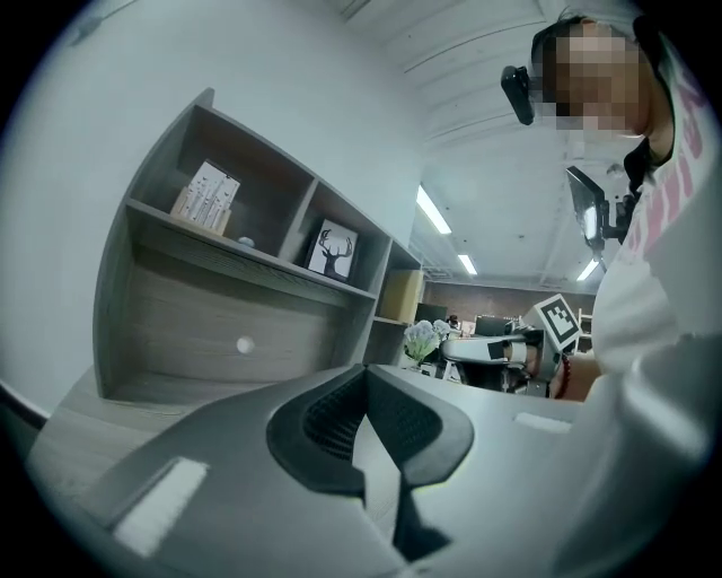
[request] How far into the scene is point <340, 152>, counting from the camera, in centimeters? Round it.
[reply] 55 centimeters
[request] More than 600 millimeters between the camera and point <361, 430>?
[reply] No
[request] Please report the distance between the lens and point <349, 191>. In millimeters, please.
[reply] 595 millimeters
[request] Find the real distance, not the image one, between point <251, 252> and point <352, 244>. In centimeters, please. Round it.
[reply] 33 centimeters
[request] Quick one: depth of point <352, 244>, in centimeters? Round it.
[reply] 55 centimeters
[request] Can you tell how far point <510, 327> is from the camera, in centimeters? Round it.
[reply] 21 centimeters
